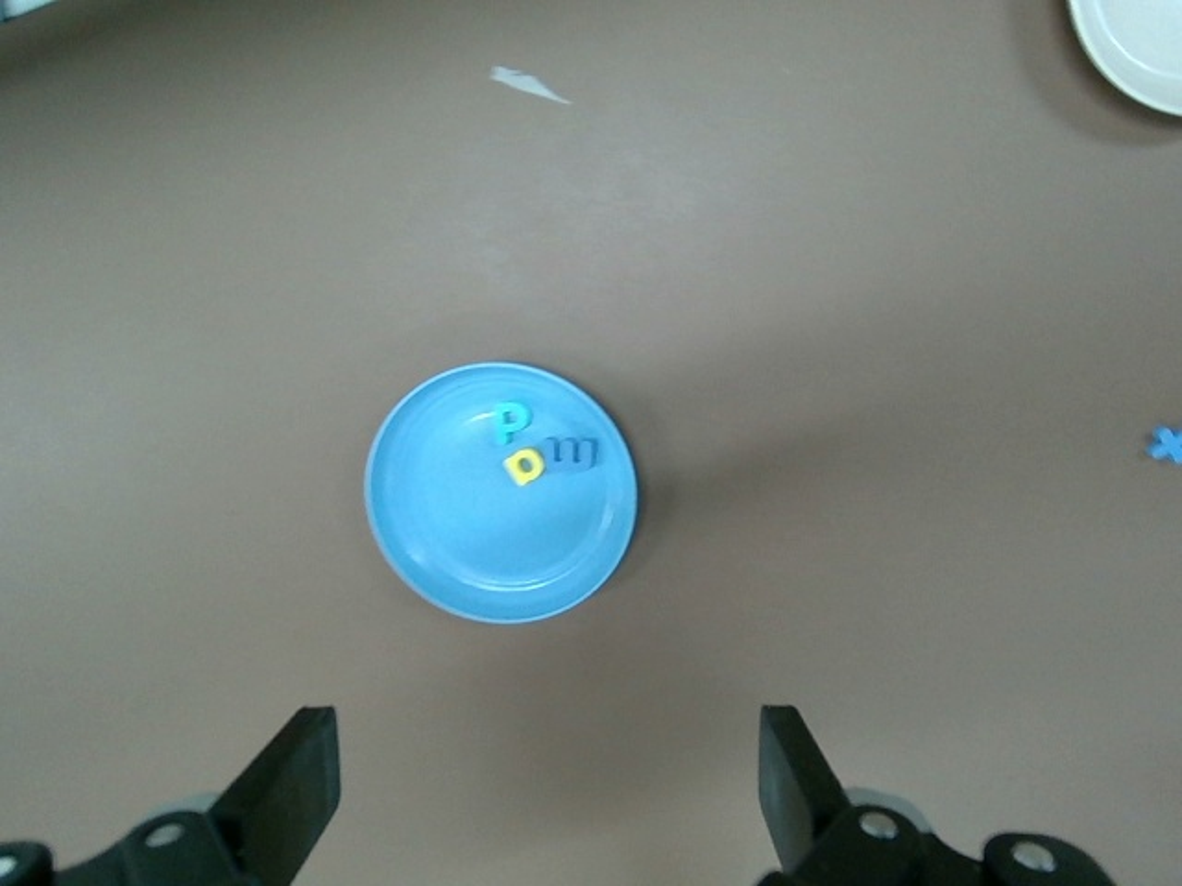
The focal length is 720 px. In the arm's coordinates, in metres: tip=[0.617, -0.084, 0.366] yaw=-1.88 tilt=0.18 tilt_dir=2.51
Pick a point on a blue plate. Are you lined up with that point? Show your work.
Blue plate: at (464, 545)
Going straight down, the gripper lands at: (611, 405)
Offset right in the picture ≈ -0.113 m
Offset up in the picture ≈ -0.105 m
Picture right, in the arm's axes = (cos(yaw), sin(yaw)) = (cos(-1.88), sin(-1.88)) = (-0.304, -0.953)
Picture up, in the arm's axes = (-sin(yaw), cos(yaw)) = (0.953, -0.304)
Move = offset right × picture right + offset up × picture up = -0.113 × (-0.304, -0.953) + (-0.105) × (0.953, -0.304) = (-0.066, 0.140) m
Target = tip + move = (0.617, -0.084) + (-0.066, 0.140) = (0.551, 0.056) m
Length of the move = √((-0.066)² + 0.140²) = 0.155 m
Lined up (within 0.02 m)? 0.155 ≥ 0.02, so no
